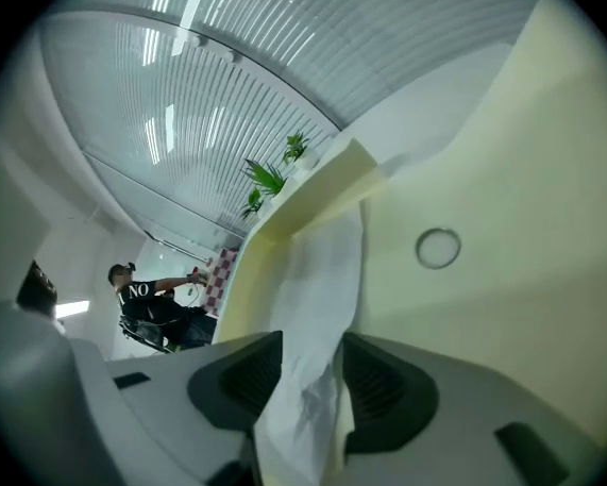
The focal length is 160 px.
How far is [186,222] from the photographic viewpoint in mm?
1256

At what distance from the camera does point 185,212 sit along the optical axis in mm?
1088

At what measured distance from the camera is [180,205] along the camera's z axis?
1036mm

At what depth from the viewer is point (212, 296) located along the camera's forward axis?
3.966 feet

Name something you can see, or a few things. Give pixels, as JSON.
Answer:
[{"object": "small ring", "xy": [438, 247]}]

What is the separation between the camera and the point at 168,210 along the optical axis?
1.130 metres
